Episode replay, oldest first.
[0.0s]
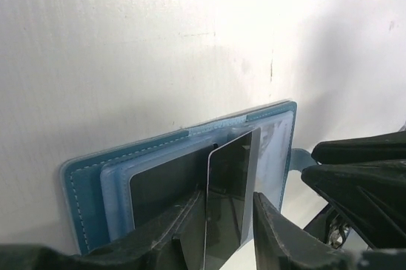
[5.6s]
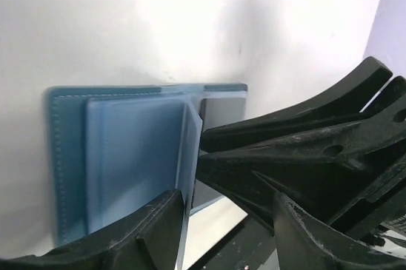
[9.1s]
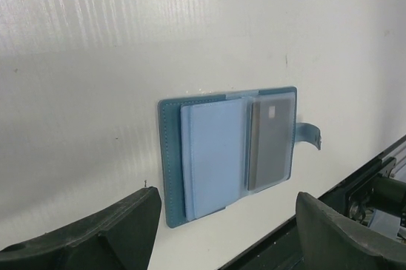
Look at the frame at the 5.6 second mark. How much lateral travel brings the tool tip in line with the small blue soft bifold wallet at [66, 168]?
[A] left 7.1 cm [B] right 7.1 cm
[A]
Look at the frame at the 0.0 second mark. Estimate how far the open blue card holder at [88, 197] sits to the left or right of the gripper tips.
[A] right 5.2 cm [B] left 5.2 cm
[B]
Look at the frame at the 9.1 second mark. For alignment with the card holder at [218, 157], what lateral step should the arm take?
left 1.1 cm
